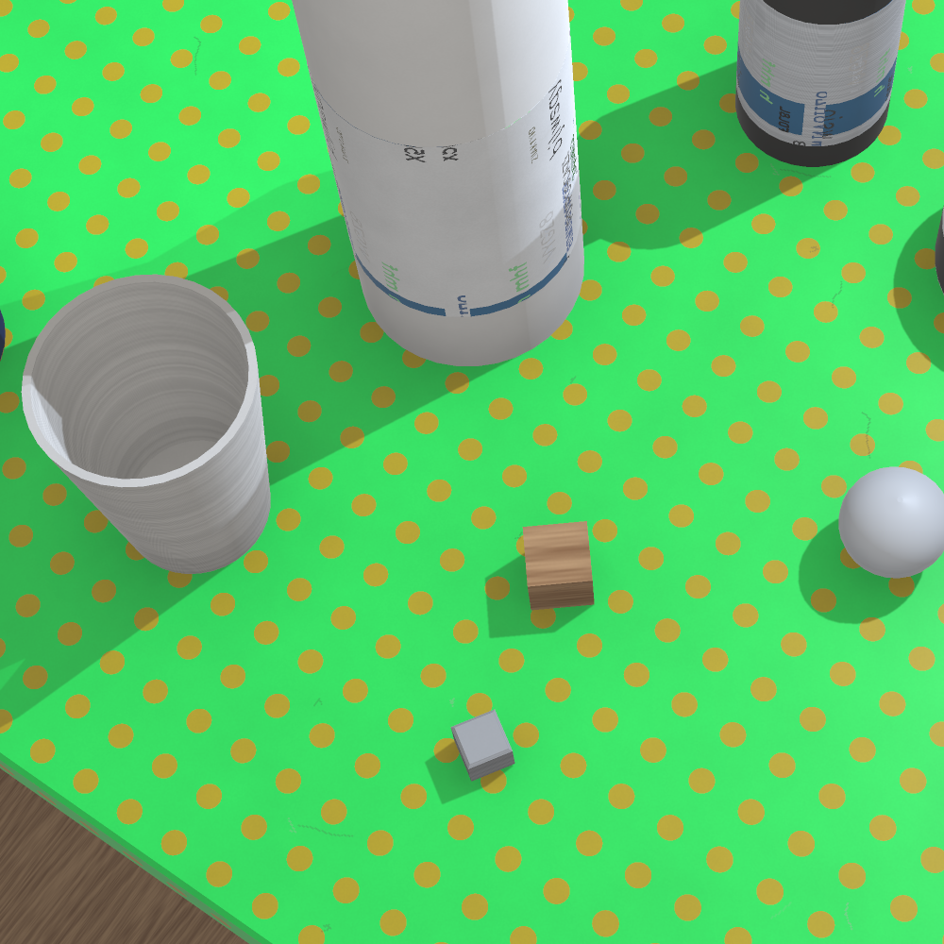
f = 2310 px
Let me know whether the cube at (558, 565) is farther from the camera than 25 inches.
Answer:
yes
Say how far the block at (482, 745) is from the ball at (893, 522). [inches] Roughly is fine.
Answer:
Around 6 inches, point to point.
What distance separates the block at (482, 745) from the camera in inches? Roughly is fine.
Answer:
The camera is 32 inches from the block at (482, 745).
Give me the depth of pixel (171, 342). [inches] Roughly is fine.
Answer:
The depth is 32 inches.
